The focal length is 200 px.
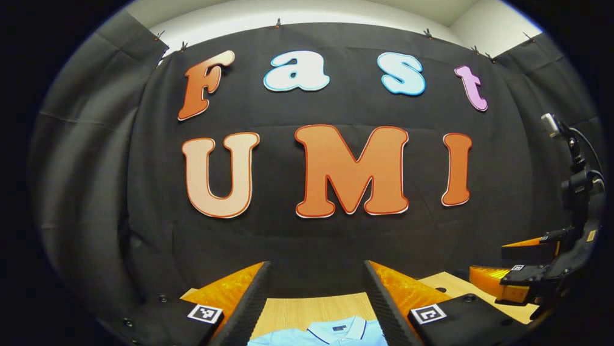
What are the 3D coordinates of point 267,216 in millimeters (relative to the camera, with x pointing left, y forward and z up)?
(125, 585, -154)

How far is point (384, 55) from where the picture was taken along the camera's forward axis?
0.61 metres

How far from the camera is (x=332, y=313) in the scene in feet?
1.59

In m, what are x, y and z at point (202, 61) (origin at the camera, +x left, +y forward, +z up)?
(0.498, 0.673, 0.601)

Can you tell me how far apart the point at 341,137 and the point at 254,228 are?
0.43 metres

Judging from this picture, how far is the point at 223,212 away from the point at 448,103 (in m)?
0.96

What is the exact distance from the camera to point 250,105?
0.62 m

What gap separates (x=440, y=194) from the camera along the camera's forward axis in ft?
1.83

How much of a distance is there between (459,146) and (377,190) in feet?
1.31

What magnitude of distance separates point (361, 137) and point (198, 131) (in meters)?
0.58

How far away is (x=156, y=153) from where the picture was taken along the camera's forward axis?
616 millimetres

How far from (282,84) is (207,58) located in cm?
46.3

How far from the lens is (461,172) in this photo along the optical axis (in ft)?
1.82

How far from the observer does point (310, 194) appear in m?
0.58

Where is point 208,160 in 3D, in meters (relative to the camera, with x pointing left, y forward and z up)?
(0.345, 0.615, 0.051)

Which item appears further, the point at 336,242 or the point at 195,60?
the point at 195,60

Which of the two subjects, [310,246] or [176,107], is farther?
[176,107]

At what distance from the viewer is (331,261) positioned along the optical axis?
0.58 metres

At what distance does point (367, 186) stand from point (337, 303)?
1.633ft

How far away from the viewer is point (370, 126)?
586 millimetres
